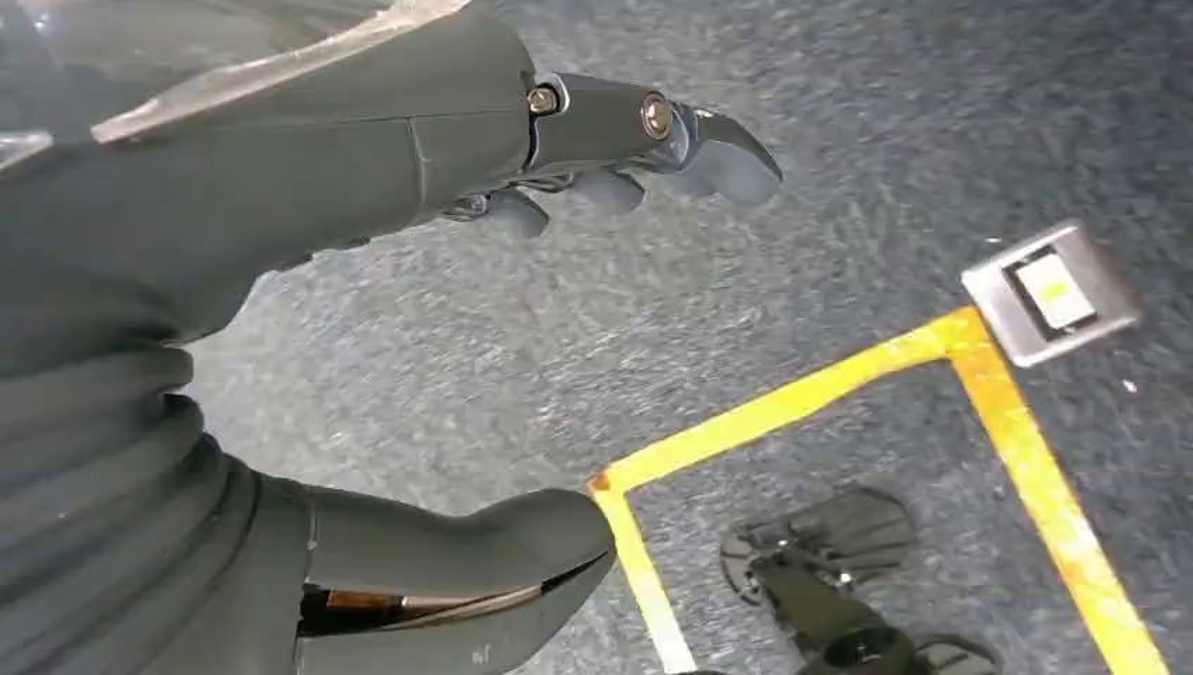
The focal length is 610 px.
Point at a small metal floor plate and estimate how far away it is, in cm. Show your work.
Position in the image: (1054, 298)
Endpoints: (1023, 242), (1078, 346)
Size in pixels = sqrt((1078 - 1023)^2 + (346 - 242)^2) = 118 px
Actual size: about 12.3 cm
Depth = focal length * actual size / size in pixels = 610 * 12.3 / 118 = 63.6 cm
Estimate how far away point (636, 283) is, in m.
0.853
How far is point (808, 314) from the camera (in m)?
0.747
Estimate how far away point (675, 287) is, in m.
0.825
